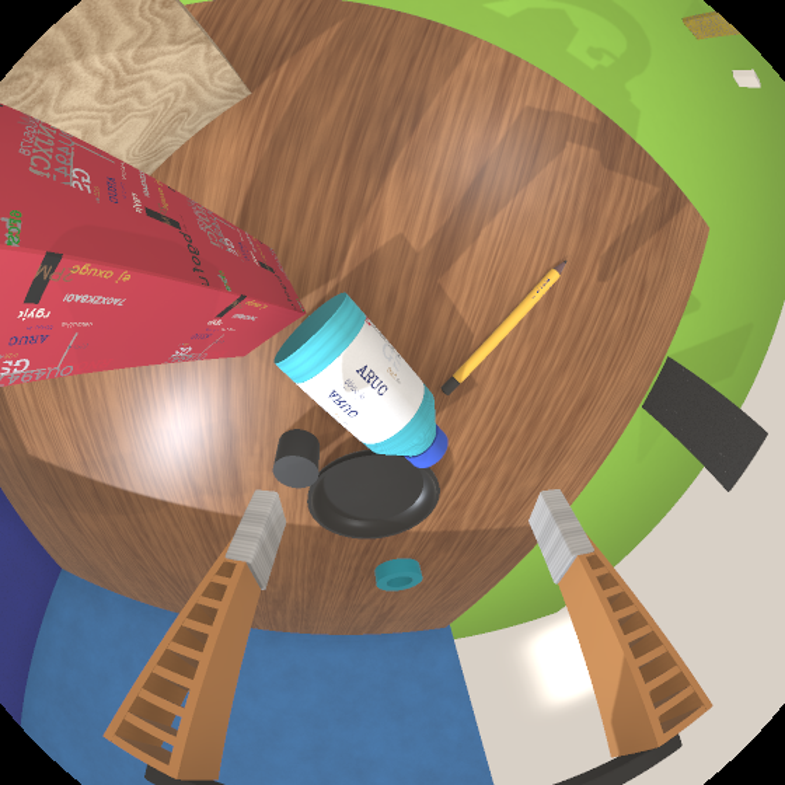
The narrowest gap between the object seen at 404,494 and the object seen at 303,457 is 5 mm.
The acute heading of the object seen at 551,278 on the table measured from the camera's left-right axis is 49°.
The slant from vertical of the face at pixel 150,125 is 0°.
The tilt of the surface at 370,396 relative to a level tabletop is 13°.
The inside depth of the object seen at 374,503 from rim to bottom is 14 mm.
